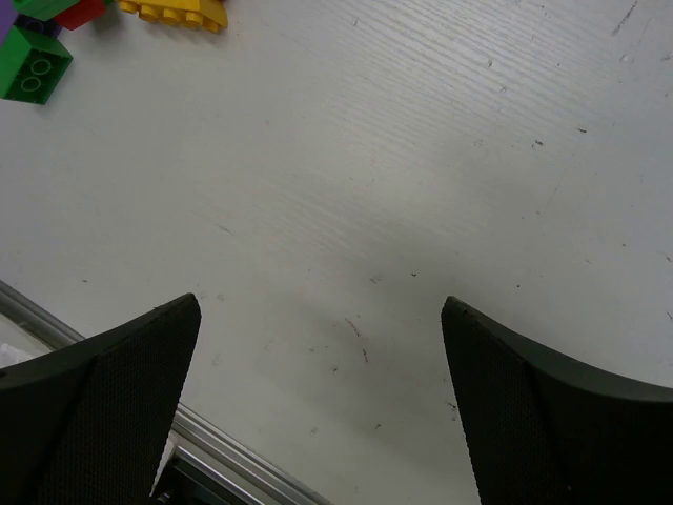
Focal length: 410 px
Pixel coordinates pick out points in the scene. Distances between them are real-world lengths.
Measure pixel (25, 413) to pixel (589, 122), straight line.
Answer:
264 mm
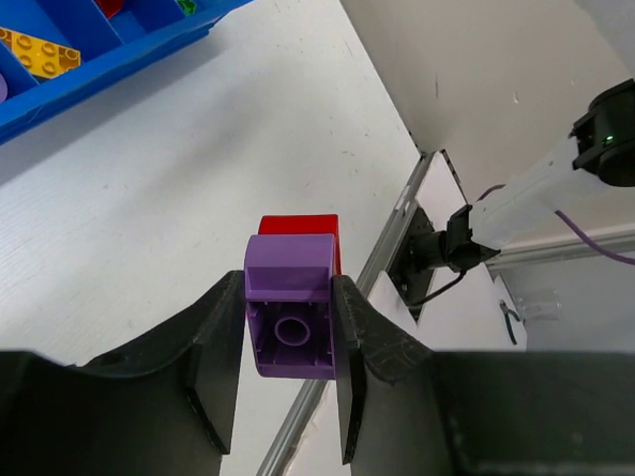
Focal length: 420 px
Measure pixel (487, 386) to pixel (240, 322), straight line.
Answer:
109 mm
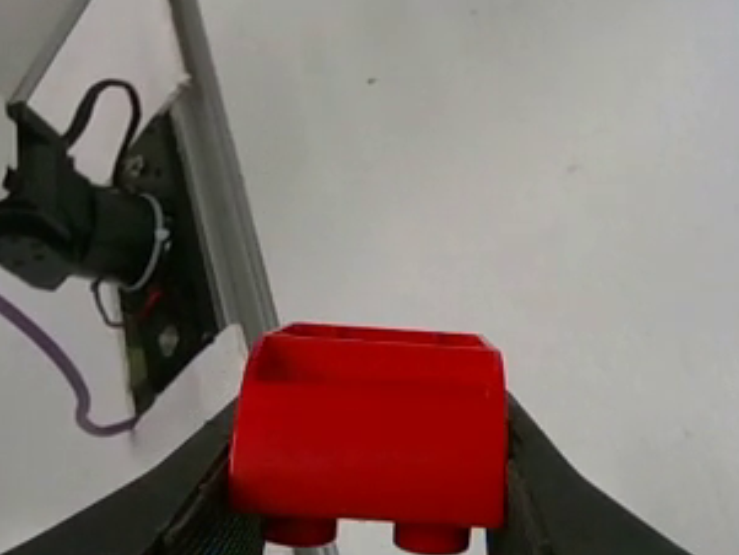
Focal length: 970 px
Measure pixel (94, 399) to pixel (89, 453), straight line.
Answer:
38 mm
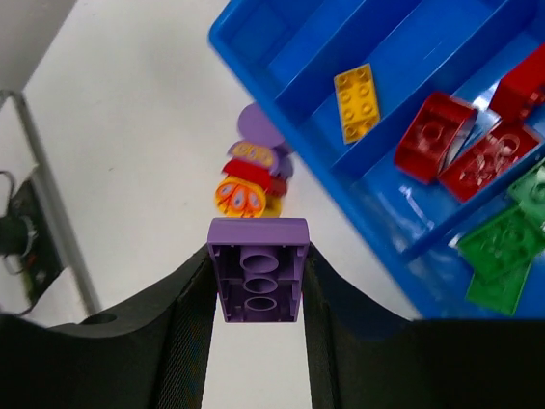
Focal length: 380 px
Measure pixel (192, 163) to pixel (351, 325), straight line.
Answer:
406 mm
